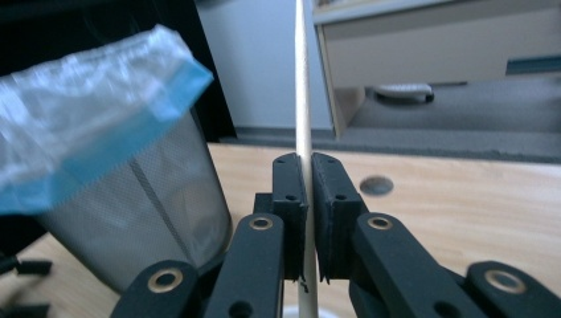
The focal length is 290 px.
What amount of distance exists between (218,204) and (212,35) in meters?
1.62

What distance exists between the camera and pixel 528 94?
166.7 centimetres

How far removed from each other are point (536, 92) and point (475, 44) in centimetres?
85.3

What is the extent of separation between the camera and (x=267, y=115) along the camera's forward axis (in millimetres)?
1920

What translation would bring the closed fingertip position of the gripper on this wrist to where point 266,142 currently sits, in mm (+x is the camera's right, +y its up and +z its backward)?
(-96, 114, -1794)

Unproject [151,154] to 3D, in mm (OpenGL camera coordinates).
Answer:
(-128, 4, -287)

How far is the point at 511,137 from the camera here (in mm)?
1399

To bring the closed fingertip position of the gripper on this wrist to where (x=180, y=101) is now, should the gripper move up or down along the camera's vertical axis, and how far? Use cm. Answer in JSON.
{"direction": "up", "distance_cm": 5.8}

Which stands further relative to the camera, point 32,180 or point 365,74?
point 365,74

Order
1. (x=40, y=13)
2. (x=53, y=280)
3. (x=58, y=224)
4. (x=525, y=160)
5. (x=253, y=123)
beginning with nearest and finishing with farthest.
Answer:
1. (x=58, y=224)
2. (x=53, y=280)
3. (x=40, y=13)
4. (x=525, y=160)
5. (x=253, y=123)

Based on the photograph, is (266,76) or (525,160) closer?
(525,160)

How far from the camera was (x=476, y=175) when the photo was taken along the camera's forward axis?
0.41m

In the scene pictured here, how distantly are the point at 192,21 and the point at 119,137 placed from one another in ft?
4.81

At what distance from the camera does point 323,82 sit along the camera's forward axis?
1.61 m

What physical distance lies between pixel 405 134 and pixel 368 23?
65.8cm

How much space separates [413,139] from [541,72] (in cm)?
58.7

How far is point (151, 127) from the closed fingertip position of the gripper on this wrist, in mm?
171

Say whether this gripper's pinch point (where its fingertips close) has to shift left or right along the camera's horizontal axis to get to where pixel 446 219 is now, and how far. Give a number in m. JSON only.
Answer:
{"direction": "right", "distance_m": 0.200}

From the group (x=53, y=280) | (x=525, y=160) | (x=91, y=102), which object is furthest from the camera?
(x=525, y=160)

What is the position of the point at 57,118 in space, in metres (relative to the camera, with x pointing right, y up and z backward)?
(-0.157, 0.028, -0.202)

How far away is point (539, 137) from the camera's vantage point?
1.35 metres

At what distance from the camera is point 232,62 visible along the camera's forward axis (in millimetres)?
1802

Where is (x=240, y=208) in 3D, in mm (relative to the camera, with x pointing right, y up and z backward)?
(-66, -83, -479)

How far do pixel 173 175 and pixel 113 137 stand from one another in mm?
104

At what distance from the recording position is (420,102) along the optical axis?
1903 mm

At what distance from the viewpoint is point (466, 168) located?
0.42 meters

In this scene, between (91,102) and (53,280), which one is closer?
(91,102)
